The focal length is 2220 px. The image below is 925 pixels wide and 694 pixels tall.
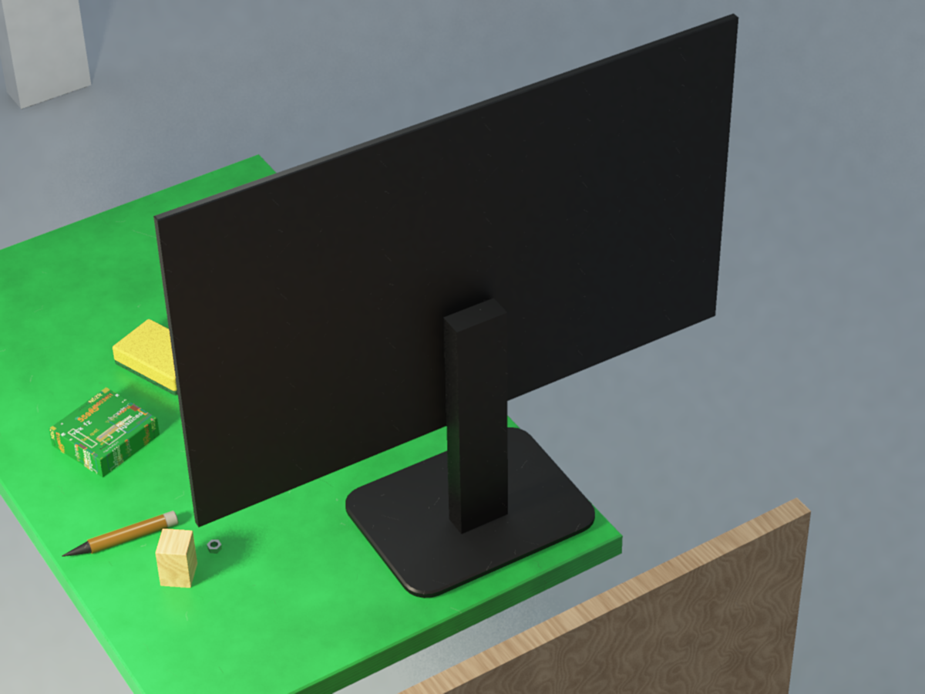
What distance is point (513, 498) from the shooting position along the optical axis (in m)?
2.28

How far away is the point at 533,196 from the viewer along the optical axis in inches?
80.87

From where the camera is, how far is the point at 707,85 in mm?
2089

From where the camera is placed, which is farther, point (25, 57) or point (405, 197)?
point (25, 57)

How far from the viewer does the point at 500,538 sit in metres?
2.24

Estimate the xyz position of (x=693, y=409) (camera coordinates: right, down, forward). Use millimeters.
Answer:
(343, 93, 3292)

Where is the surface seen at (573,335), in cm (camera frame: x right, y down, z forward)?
(11.0, -1.2, 219.8)

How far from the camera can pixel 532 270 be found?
2.11 metres

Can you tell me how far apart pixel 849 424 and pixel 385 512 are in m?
1.19

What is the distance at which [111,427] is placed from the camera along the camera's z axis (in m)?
2.35

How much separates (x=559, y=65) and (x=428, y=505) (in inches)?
72.44

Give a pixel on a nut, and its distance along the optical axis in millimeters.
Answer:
[214, 544], 2250 millimeters

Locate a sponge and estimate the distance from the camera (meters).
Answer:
(148, 355), 2.434 meters

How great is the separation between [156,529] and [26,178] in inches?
63.77

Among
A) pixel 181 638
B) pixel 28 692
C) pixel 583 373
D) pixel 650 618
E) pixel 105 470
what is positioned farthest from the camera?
pixel 583 373

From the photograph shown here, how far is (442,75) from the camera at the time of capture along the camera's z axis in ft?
13.00

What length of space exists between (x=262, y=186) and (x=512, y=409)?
4.791ft

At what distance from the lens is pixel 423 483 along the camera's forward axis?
2.30m

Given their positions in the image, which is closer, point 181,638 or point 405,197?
point 405,197
